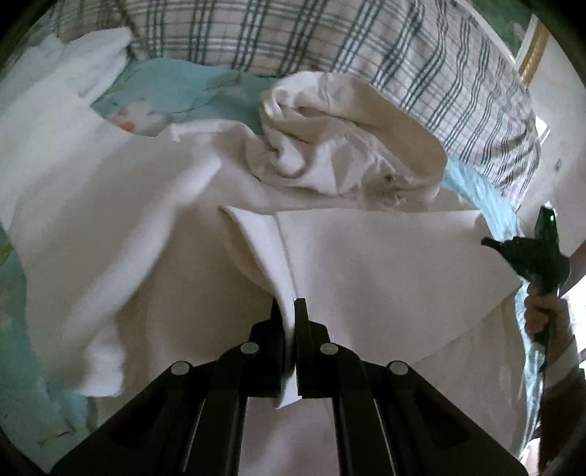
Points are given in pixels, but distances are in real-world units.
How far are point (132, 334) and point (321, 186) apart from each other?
0.610 ft

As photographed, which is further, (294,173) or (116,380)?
(294,173)

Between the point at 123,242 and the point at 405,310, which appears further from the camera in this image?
the point at 405,310

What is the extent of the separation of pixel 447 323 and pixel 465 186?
0.37m

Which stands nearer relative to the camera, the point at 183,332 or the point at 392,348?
the point at 183,332

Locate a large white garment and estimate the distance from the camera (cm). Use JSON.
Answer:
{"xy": [366, 256], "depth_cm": 19.4}

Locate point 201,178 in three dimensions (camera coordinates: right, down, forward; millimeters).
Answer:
(-64, -50, 153)

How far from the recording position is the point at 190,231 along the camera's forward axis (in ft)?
0.46

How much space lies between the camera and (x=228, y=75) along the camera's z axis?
26.2 cm

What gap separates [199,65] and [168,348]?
0.38 m

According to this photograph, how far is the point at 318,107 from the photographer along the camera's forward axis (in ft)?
0.86

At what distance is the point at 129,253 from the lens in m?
0.10

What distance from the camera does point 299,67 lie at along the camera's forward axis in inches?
11.12

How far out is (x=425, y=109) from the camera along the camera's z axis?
1.080ft

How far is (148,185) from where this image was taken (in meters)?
0.13

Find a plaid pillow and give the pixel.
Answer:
(366, 44)

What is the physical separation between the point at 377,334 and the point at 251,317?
0.10 meters

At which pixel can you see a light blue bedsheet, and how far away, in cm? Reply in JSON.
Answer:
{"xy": [172, 84], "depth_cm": 22.2}

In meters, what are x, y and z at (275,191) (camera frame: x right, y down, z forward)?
(-0.010, -0.046, 0.189)

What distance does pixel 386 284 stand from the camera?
18.3cm
